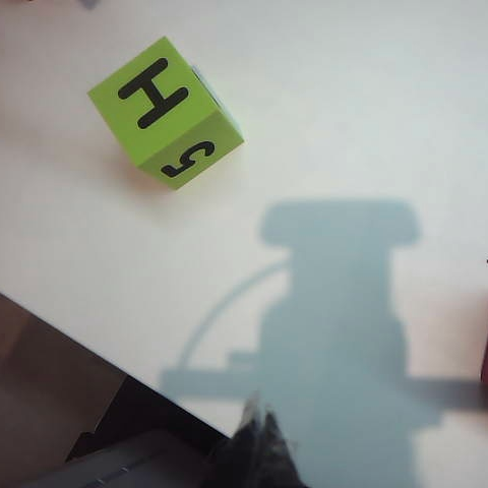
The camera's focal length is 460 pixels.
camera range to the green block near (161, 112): 233 mm
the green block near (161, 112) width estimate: 51 mm
